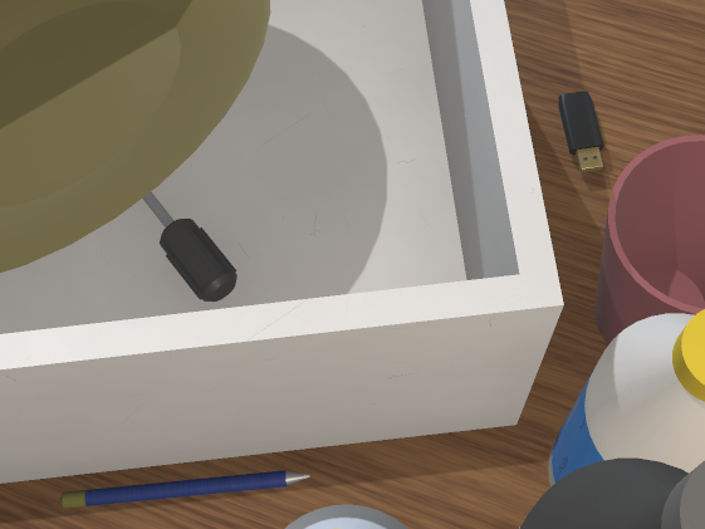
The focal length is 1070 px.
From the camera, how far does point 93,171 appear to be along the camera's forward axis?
1.449 ft

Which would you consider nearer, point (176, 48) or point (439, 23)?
point (176, 48)

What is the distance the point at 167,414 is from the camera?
17.67 inches

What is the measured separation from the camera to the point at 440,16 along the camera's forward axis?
1.770 ft

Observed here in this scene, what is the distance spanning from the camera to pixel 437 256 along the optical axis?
565mm

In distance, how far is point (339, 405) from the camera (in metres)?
0.47

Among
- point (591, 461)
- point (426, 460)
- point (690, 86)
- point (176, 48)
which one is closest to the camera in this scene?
point (591, 461)

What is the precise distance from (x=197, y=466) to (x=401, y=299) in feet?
0.65

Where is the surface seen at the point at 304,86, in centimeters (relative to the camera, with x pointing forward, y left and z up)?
(60.9, 2.7, 10.2)

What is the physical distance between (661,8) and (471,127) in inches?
8.67

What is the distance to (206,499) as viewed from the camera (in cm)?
52.4

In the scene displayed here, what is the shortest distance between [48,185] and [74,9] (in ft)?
0.40

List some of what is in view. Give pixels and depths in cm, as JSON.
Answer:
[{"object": "screwdriver", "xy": [194, 255], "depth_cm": 54.7}, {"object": "cup", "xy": [672, 234], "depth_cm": 53.1}, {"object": "pen", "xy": [180, 489], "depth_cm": 51.9}, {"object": "bottle", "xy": [659, 395], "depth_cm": 36.9}]

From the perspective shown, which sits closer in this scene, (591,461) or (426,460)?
(591,461)

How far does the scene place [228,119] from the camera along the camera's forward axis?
0.60 m

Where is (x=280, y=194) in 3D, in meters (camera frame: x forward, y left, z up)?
(0.584, 0.039, 0.038)

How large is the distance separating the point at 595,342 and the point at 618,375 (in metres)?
0.16

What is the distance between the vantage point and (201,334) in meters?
0.38
